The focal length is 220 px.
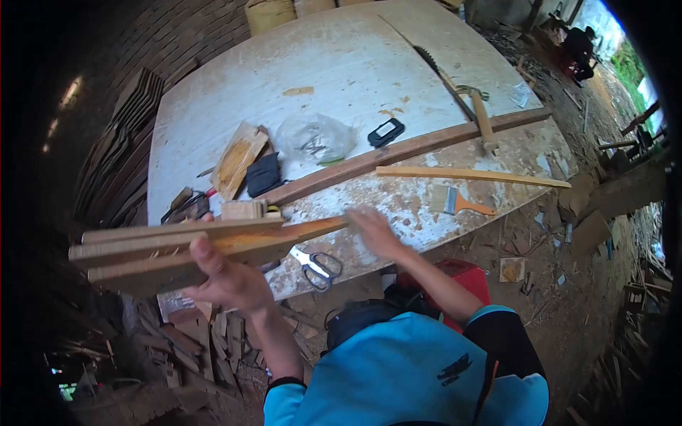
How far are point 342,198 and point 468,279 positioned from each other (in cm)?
55.5

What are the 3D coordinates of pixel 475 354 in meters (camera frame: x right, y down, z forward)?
(0.152, 0.156, 0.184)

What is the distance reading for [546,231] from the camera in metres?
1.245

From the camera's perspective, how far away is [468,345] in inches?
8.17

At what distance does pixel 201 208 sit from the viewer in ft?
1.916

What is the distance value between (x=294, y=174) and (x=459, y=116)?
0.532m

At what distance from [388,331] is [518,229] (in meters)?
1.475

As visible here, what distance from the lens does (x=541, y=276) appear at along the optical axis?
1163mm

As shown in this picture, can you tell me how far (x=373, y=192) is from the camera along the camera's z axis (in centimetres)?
54.2

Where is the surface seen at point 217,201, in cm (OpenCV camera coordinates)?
(-39.7, -5.6, 59.5)

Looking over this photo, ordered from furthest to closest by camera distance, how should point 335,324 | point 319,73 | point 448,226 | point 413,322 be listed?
point 319,73 → point 448,226 → point 335,324 → point 413,322

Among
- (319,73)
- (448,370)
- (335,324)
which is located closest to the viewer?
(448,370)

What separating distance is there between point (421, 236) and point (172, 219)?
0.838 m

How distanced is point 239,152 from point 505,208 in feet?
2.547

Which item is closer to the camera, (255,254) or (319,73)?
(255,254)

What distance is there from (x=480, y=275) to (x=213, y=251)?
0.866 meters

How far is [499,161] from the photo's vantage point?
1.709 ft

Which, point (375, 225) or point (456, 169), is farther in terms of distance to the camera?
point (456, 169)

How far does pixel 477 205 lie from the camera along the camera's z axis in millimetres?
498

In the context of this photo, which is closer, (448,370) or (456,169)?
(448,370)

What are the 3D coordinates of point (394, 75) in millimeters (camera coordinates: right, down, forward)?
(172, -503, 623)

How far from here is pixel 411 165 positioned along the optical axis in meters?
0.539

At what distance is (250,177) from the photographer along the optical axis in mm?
535
